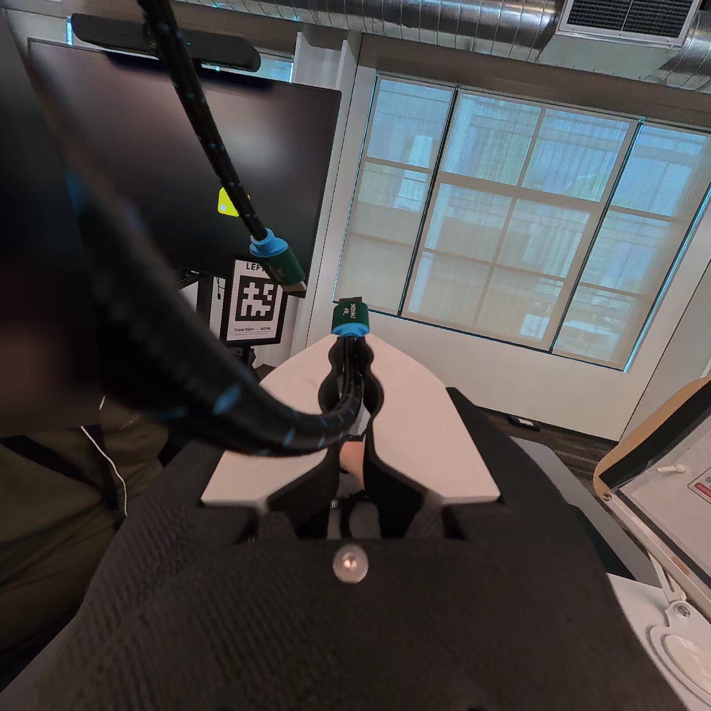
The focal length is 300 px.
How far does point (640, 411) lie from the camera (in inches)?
113.27

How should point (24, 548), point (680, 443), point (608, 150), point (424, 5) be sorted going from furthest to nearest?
point (608, 150) → point (424, 5) → point (680, 443) → point (24, 548)

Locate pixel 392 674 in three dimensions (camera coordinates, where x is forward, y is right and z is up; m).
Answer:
(0.039, 0.005, -0.042)

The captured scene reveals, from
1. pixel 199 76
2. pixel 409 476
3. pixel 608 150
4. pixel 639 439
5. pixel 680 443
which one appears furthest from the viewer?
pixel 608 150

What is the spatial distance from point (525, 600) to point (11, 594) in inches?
21.09

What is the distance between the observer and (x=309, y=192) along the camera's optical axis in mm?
1482

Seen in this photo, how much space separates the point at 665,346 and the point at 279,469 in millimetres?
3971

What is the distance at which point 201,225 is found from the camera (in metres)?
1.592

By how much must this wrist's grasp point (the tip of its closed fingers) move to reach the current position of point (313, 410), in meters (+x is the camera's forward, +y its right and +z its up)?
(-0.058, -0.011, -0.023)

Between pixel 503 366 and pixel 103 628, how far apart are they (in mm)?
3352

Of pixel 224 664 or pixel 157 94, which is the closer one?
pixel 224 664

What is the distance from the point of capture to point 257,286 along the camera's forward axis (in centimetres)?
99.5

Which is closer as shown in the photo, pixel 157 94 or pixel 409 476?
pixel 409 476

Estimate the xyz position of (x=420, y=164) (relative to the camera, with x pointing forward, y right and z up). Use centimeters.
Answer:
(277.2, 60.4, 177.7)

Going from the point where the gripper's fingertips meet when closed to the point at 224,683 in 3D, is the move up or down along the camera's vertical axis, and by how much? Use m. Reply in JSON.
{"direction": "down", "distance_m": 0.050}

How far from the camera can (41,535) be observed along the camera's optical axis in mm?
332

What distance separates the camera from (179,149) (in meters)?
1.514

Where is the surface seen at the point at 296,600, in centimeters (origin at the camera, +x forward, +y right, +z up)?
(4.6, -0.9, -3.8)

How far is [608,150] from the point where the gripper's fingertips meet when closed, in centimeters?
370.2

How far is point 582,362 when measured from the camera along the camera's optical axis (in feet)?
9.572

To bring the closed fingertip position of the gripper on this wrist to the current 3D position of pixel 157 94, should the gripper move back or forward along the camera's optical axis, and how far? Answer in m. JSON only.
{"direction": "forward", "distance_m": 1.323}

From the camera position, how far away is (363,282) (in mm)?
3069

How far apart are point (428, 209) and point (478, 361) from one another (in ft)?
5.147

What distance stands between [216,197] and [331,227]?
151.4 centimetres

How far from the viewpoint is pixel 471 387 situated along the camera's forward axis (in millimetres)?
3107

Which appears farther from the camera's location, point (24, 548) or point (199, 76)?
point (199, 76)

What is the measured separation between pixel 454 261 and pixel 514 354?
3.618 feet
